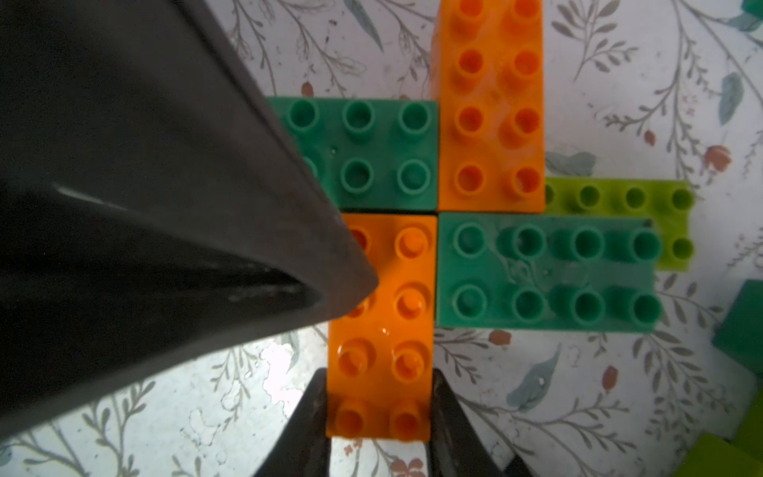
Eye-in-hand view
If the orange brick at x=380, y=340 should be pushed toward the lime brick at x=661, y=201, do the fingers go on its right or left side in the camera image?
Answer:
left
If the image is given a quarter turn clockwise, would the lime brick at x=661, y=201 end up above or below the green brick at x=528, y=272?
Answer:
below
Counting the orange brick at x=380, y=340 and the green brick at x=528, y=272, how many lie further left in the image than the green brick at x=528, y=272: none or one?
Answer:
one
In a y-up frame laid over the photo, is the y component of the offset vector from the orange brick at x=380, y=340 toward the lime brick at x=661, y=201 negative or positive?
Answer:
positive
